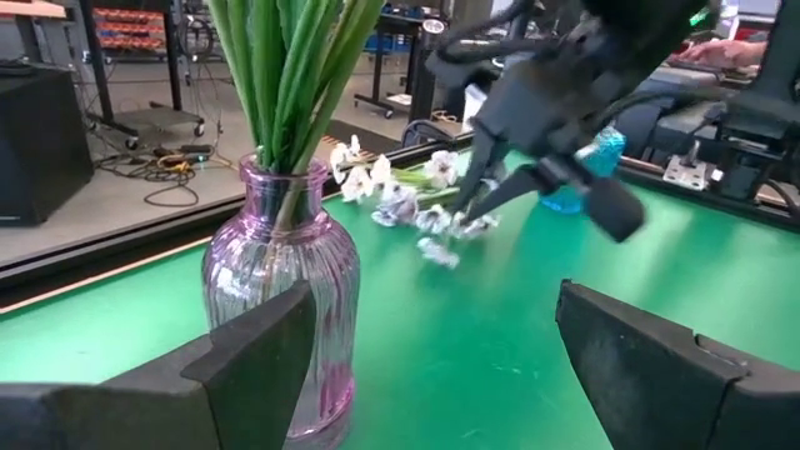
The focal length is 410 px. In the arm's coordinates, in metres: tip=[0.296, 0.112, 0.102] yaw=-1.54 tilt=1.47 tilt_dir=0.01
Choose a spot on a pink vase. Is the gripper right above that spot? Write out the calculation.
Pink vase: at (283, 265)
Where the gripper would land: below the image
Gap right in the image ≈ -0.049 m
Gap up in the image ≈ 0.027 m
Image right, in the arm's axes = (cos(yaw), sin(yaw)) = (cos(-1.54), sin(-1.54)) = (0.031, -1.000)
Image up, in the arm's axes = (-sin(yaw), cos(yaw)) = (1.000, 0.031)
Move = gap right × image right + gap up × image up = -0.049 × (0.031, -1.000) + 0.027 × (1.000, 0.031) = (0.025, 0.050) m
Target = tip + move = (0.296, 0.112) + (0.025, 0.050) = (0.321, 0.162) m
Length of the move = √(0.025² + 0.050²) = 0.056 m
Lined up (within 0.02 m)? 0.056 ≥ 0.02, so no
